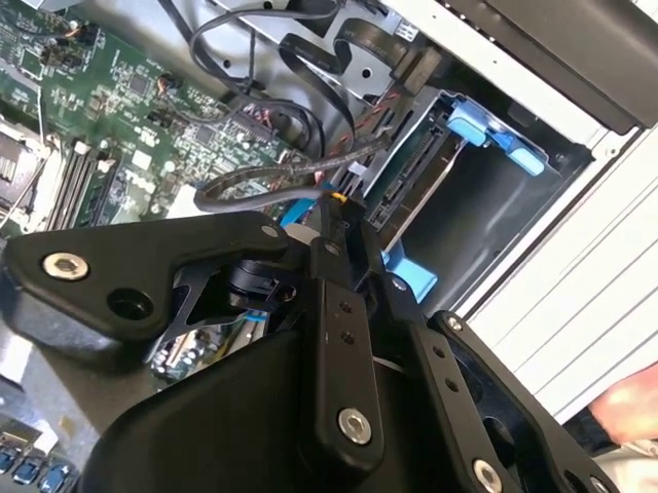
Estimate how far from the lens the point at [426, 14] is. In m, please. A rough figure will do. ~0.15m
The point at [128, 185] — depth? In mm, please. ~341mm
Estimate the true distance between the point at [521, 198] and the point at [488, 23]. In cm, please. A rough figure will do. ~9cm
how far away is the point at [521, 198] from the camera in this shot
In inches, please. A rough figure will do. ~8in
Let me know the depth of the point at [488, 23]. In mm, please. ~146mm
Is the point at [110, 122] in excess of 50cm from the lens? no
